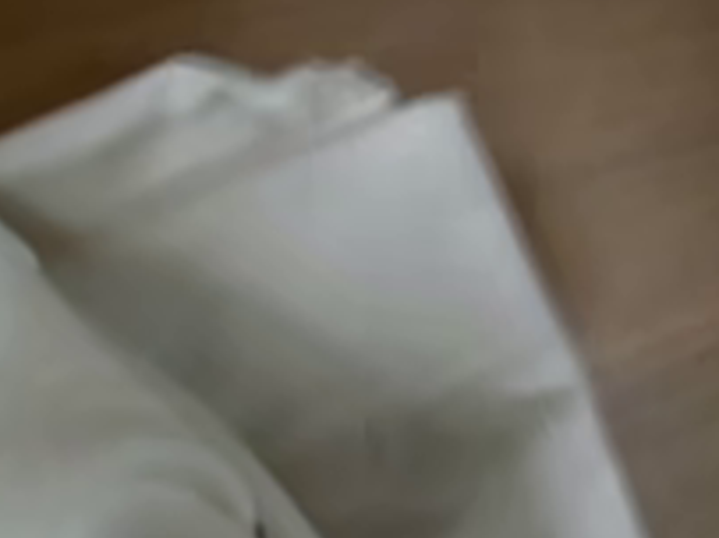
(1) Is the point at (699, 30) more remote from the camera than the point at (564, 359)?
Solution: Yes.
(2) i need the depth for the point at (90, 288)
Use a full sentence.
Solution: Measured from the camera, the point at (90, 288) is 236 millimetres away.
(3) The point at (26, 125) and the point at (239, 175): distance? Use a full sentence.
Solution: Going straight from the point at (26, 125) to the point at (239, 175) covers 47 millimetres.
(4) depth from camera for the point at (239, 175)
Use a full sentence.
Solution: The point at (239, 175) is at a depth of 251 millimetres.
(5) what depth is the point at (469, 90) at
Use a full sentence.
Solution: The depth of the point at (469, 90) is 277 millimetres.
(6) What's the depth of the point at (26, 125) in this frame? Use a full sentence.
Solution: Measured from the camera, the point at (26, 125) is 224 millimetres away.
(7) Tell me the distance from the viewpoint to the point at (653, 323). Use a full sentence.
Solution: The point at (653, 323) lies at roughly 295 millimetres from the camera.
